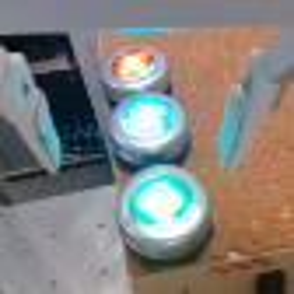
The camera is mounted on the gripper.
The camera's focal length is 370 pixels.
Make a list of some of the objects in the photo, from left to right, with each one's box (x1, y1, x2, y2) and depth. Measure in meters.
- round silver push light: [102, 46, 172, 102], 0.347 m
- round silver push light: [108, 91, 189, 164], 0.296 m
- round silver push light: [119, 164, 214, 259], 0.250 m

